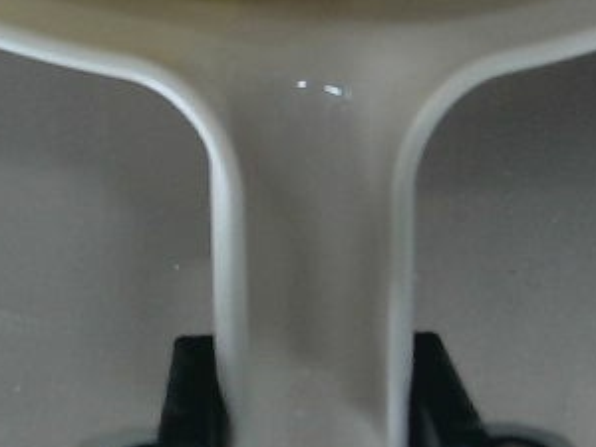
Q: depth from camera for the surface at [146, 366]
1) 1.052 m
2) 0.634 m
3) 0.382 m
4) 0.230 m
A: 4
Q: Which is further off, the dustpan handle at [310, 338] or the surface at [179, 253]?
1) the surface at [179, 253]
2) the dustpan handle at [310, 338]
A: 1
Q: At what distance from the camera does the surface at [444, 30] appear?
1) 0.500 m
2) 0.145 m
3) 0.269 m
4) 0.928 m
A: 2
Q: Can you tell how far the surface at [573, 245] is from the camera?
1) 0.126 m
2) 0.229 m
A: 2
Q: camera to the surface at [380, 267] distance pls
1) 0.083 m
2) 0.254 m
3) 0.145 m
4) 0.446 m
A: 3
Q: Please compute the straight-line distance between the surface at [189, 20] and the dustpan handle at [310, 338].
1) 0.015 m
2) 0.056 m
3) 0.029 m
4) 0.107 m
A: 2
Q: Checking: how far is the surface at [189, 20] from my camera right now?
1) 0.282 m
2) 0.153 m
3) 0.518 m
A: 2
